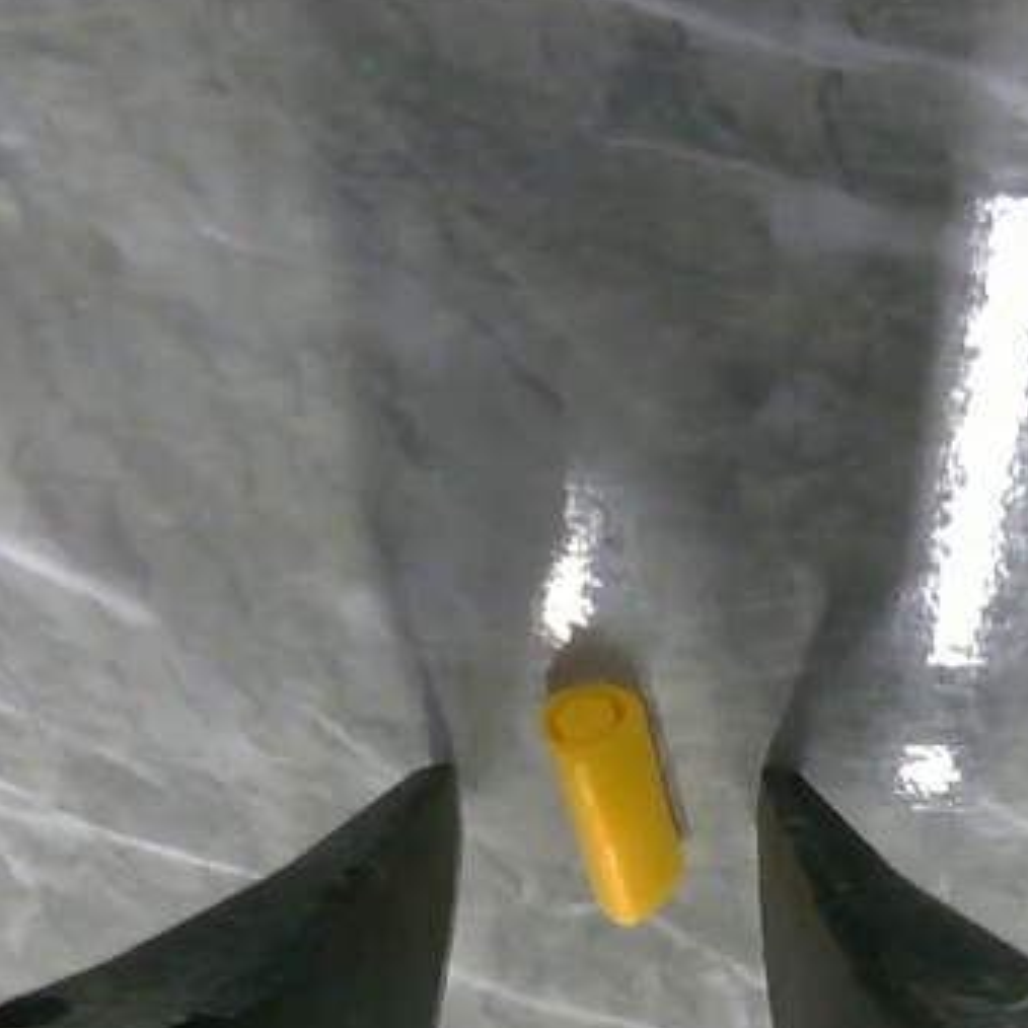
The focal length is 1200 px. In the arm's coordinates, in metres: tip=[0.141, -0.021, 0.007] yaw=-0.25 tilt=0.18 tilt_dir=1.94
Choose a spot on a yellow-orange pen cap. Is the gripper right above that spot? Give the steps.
Yellow-orange pen cap: pixel (606, 767)
Going straight down, the gripper lands at: (603, 803)
Offset right in the picture ≈ 0.001 m
Offset up in the picture ≈ 0.012 m
Picture right, in the arm's axes = (cos(yaw), sin(yaw)) = (cos(-0.25), sin(-0.25)) = (0.969, -0.247)
Picture up, in the arm's axes = (-sin(yaw), cos(yaw)) = (0.247, 0.969)
Move = offset right × picture right + offset up × picture up = 0.001 × (0.969, -0.247) + 0.012 × (0.247, 0.969) = (0.004, 0.011) m
New position = tip + move = (0.141, -0.021) + (0.004, 0.011) = (0.145, -0.010) m
Length of the move = √(0.004² + 0.011²) = 0.012 m
Lined up (within 0.02 m)? 0.012 < 0.02, so yes
